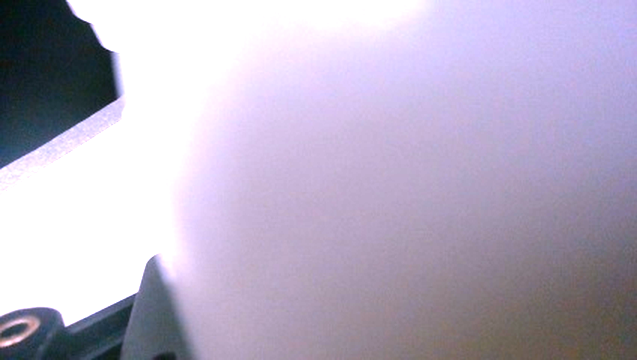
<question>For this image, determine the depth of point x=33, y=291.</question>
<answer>Approx. 29.7cm.</answer>
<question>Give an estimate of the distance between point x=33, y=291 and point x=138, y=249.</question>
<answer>Approx. 9.2cm.</answer>
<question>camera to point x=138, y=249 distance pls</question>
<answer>Approx. 32.5cm.</answer>
